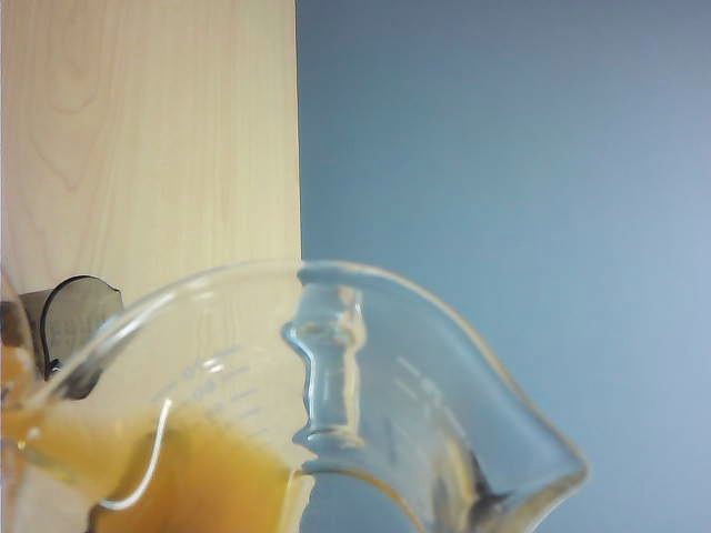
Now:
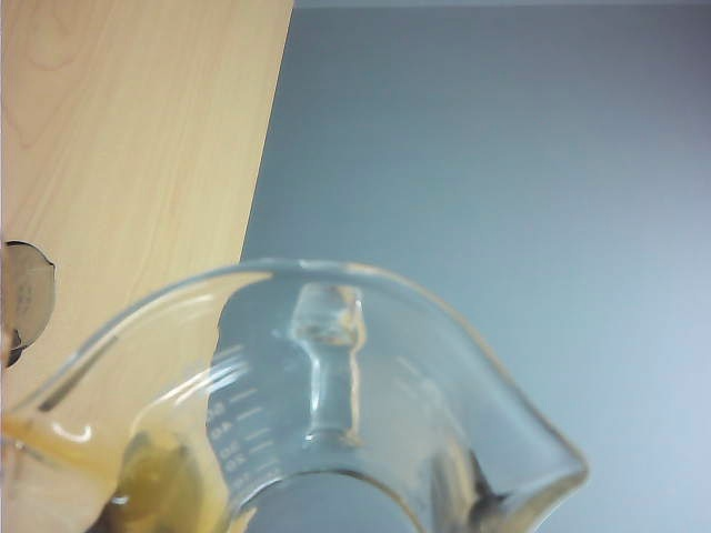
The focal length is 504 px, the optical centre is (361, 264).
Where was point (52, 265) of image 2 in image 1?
[118, 291]
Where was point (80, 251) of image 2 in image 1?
[146, 275]
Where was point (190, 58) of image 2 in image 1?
[205, 69]
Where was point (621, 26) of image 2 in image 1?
out of view
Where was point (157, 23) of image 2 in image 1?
[165, 43]
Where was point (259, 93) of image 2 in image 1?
[281, 87]
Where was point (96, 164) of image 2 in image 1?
[140, 191]
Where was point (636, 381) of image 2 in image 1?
out of view
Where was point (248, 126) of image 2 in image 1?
[277, 121]
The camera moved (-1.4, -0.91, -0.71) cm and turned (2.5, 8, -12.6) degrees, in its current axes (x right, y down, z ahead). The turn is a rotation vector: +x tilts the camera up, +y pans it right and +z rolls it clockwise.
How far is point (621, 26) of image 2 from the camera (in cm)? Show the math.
Same point in image 1: out of view, so can't triangulate
Depth by eye ≈ 96.7 cm
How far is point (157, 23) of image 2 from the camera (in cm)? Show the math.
Same point in image 1: (165, 43)
Lens distortion: small
With the camera's turn undone = (165, 43) rotated by (-2.5, -8, 12.6) degrees = (139, 10)
Disparity in x = 139 - 157 = -18 px
Pixels from centre = 139 - 361 = -222 px
Depth = (focal length × move right - pixels from centre × move ahead) / disparity = (504 × (-1.4) - (-222) × (-0.71)) / (-18) = (-705.6 - 157.62) / (-18) = -863.22 / (-18) = 48.0 cm
